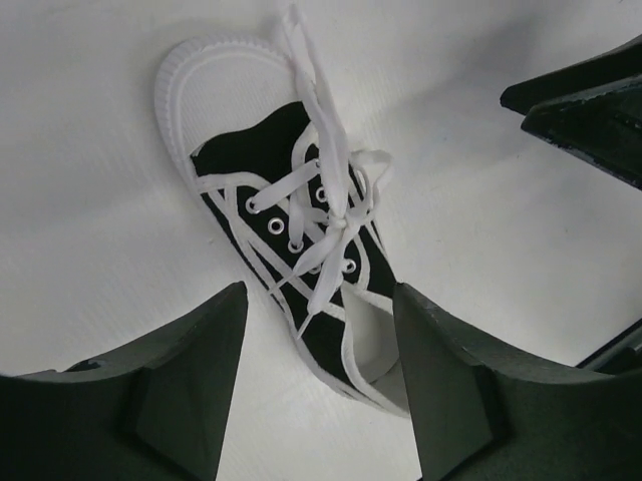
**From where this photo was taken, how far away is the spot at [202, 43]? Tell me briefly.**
Looks like 19.2 centimetres.

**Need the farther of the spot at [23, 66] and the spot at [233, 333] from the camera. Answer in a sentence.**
That's the spot at [23, 66].

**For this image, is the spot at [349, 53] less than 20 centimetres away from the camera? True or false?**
false

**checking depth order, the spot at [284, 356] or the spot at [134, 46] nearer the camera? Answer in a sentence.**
The spot at [134, 46] sits closer.

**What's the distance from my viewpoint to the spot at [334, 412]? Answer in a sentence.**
I'd say 32.4 centimetres.

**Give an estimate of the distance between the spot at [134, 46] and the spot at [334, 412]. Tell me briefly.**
29.1 centimetres

